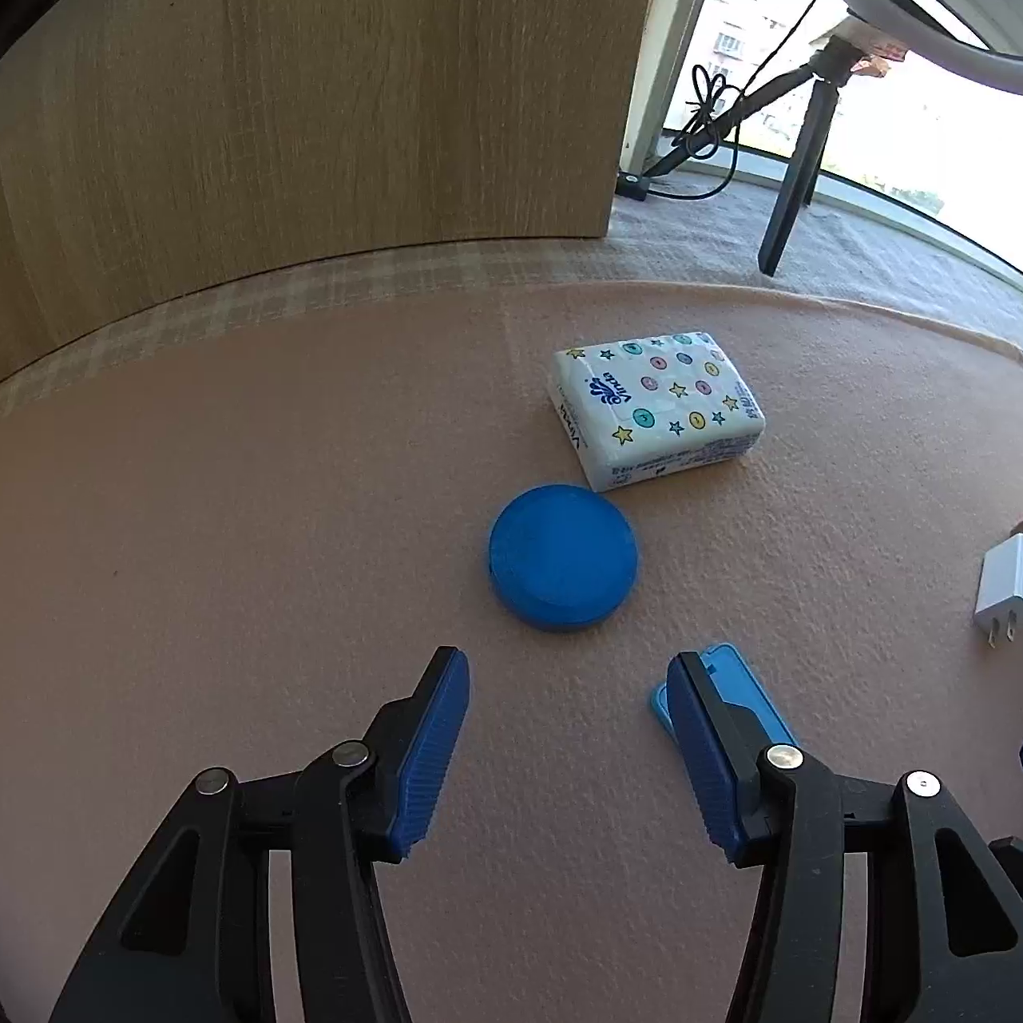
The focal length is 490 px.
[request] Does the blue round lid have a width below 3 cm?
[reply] no
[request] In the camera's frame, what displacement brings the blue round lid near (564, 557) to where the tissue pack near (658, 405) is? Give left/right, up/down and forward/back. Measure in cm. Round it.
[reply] 3 cm to the right, 5 cm up, 1 cm forward
